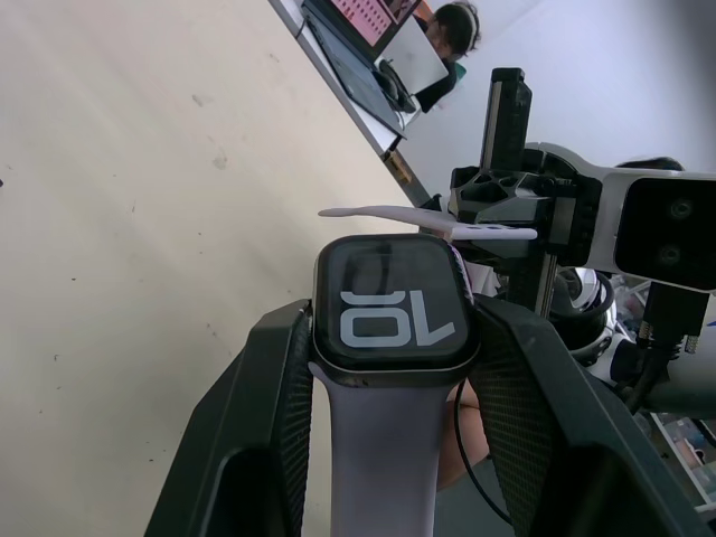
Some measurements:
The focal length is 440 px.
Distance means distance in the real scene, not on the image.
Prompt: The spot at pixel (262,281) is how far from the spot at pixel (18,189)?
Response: 11.2 centimetres

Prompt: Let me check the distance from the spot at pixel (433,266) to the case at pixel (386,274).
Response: 1.1 centimetres

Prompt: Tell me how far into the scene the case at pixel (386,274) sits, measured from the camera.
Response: 9.9 centimetres

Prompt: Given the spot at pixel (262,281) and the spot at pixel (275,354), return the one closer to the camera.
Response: the spot at pixel (275,354)

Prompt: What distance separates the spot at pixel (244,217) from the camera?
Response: 24.7 centimetres

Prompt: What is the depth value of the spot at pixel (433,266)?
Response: 10.0 centimetres

